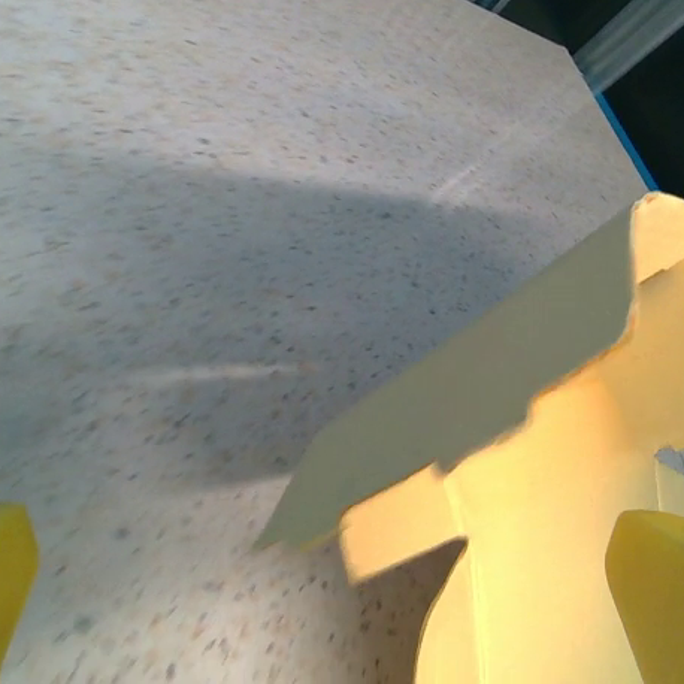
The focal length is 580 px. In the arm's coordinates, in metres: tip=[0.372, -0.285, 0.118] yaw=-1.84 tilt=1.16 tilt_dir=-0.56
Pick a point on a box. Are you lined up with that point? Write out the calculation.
Box: pixel (536, 362)
Spot straight below the gripper: (122, 617)
Error right in the image ≈ 0.017 m
Error up in the image ≈ 0.021 m
Image right, in the arm's axes = (cos(yaw), sin(yaw)) = (cos(-1.84), sin(-1.84)) = (-0.266, -0.964)
Image up, in the arm's axes = (-sin(yaw), cos(yaw)) = (0.964, -0.266)
Move = error right × image right + error up × image up = 0.017 × (-0.266, -0.964) + 0.021 × (0.964, -0.266) = (0.016, -0.022) m
Goal = tip + move = (0.372, -0.285) + (0.016, -0.022) = (0.388, -0.307) m
Distance to move = √(0.016² + (-0.022)²) = 0.027 m
Lined up (within 0.02 m)? 0.027 ≥ 0.02, so no
